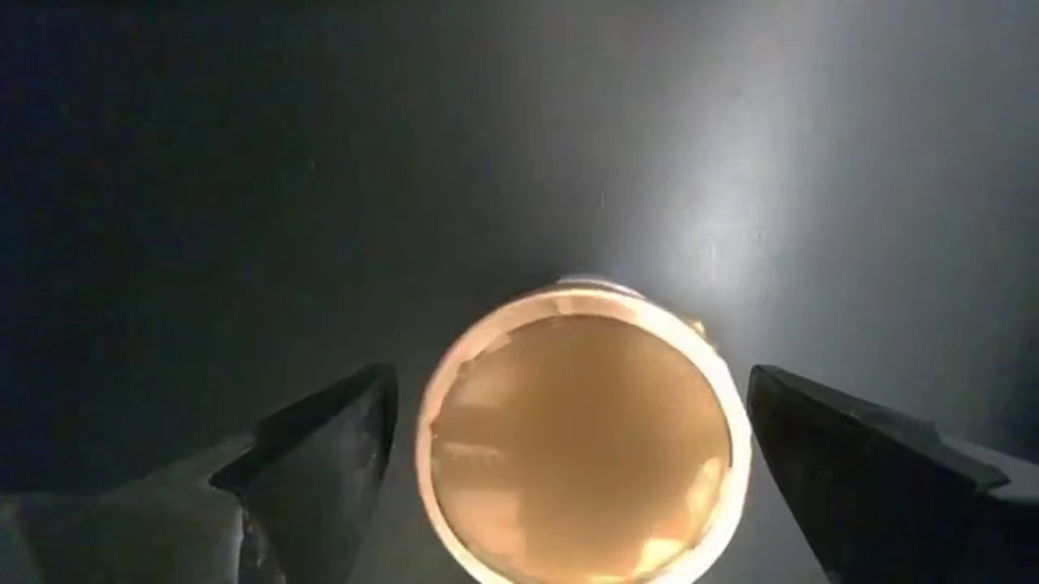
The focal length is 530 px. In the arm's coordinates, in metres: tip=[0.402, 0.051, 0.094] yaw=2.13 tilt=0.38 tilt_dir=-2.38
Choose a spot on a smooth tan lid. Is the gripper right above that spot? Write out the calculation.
Smooth tan lid: at (578, 430)
Where the gripper would land: (578, 387)
Offset right in the image ~ 0.000 m
Offset up in the image ~ -0.006 m
Image right, in the arm's axes = (cos(yaw), sin(yaw)) = (cos(2.13), sin(2.13)) = (-0.531, 0.848)
Image up, in the arm's axes = (-sin(yaw), cos(yaw)) = (-0.848, -0.531)
Move = offset right * image right + offset up * image up = 0.000 * (-0.531, 0.848) + (-0.006) * (-0.848, -0.531) = (0.005, 0.003) m
Goal = tip + move = (0.402, 0.051) + (0.005, 0.003) = (0.407, 0.054) m
Distance to move = sqrt(0.005**2 + 0.003**2) = 0.006 m
Lined up (within 0.02 m)? 0.006 < 0.02, so yes
